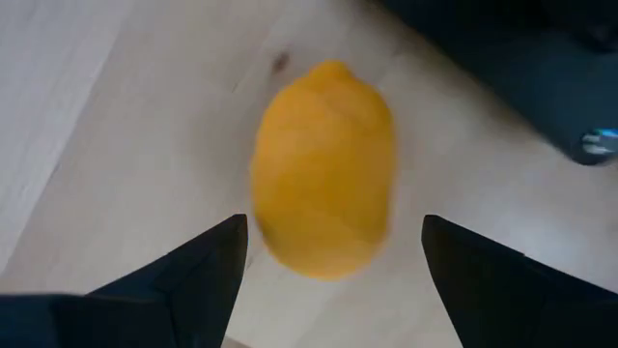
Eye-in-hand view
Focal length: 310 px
Q1. How far away from the viewer does the lemon at pixel [323, 169] sit?
[A] 7.2 in
[B] 3.8 in
A1. B

Q2. Width of the lemon at pixel [323, 169] please.
[A] 1.2 in
[B] 1.9 in
A2. B

Q3. Tell me how long the lemon at pixel [323, 169] is, end to end.
[A] 2.9 in
[B] 1.1 in
[C] 4.9 in
[D] 1.8 in
A3. A

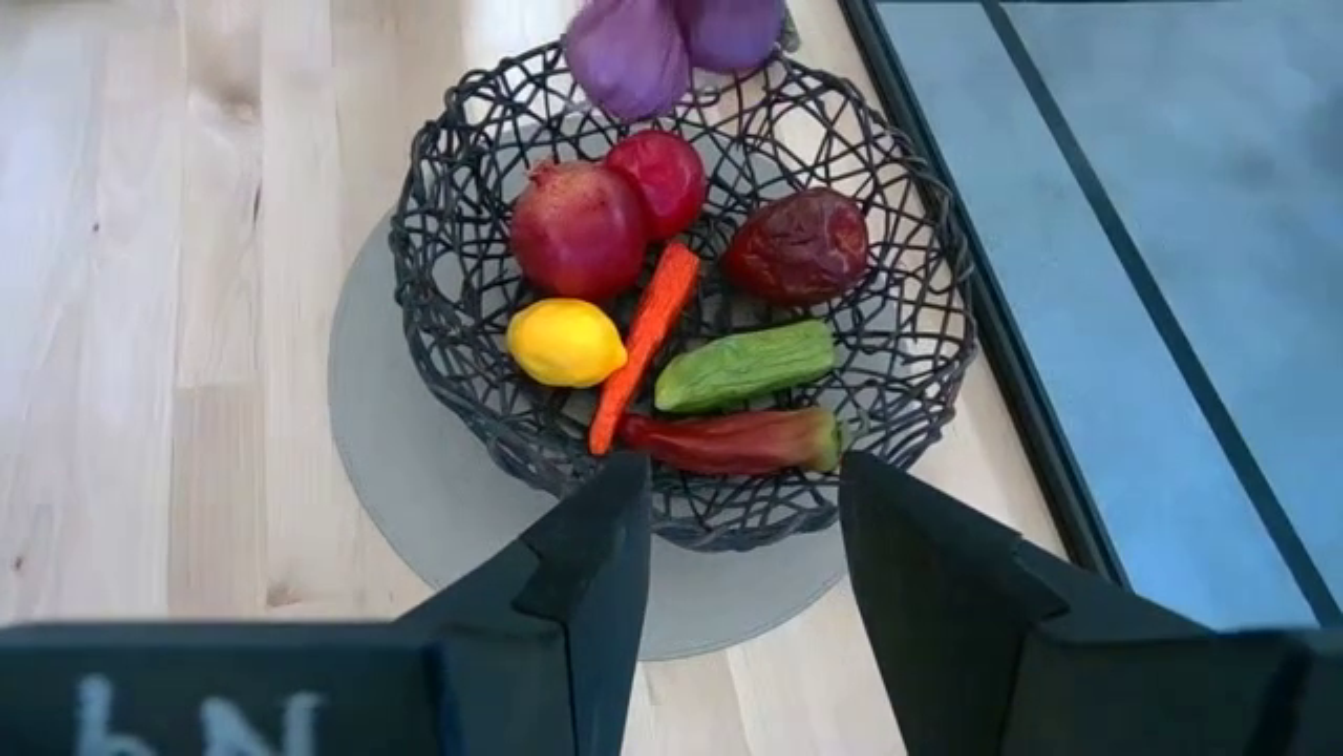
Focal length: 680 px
Q4. How far away from the viewer does the carrot at pixel [638, 334] sit?
[A] 16.1 in
[B] 1.7 in
[C] 3.5 in
[D] 7.5 in
A4. A

Q5. Width of the green cucumber at pixel [748, 362] please.
[A] 1.6 in
[B] 4.5 in
[C] 3.2 in
[D] 2.2 in
A5. A

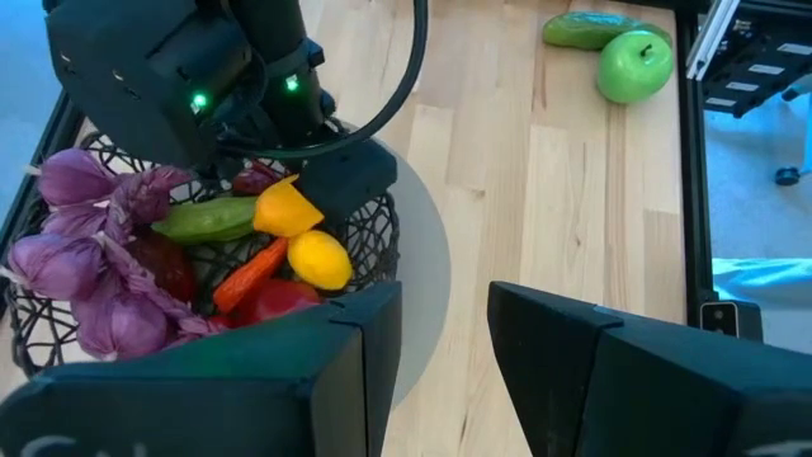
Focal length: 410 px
Q6. How far away from the viewer does the yellow lemon at pixel [319, 258] sit?
[A] 8.1 in
[B] 28.7 in
[C] 15.2 in
[D] 54.2 in
A6. C

Q7. Width of the yellow lemon at pixel [319, 258] please.
[A] 2.6 in
[B] 5.0 in
A7. A

